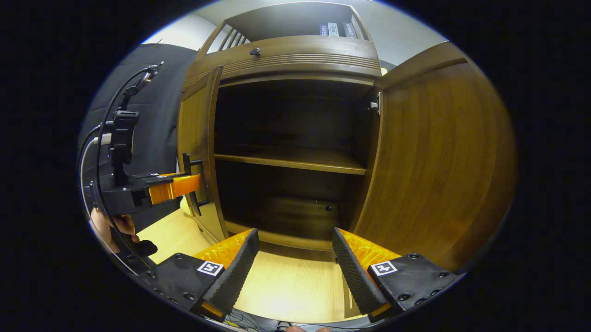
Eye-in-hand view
Q: What's the range from the camera to the surface at 375,171?
A: ~257 mm.
Q: Range to the surface at 248,195?
A: ~701 mm.
Q: Roughly how much farther back than the surface at 353,253 is the surface at 415,171?
A: ~46 mm.
Q: How far is the surface at 234,124 from the surface at 273,184?
A: ~377 mm.
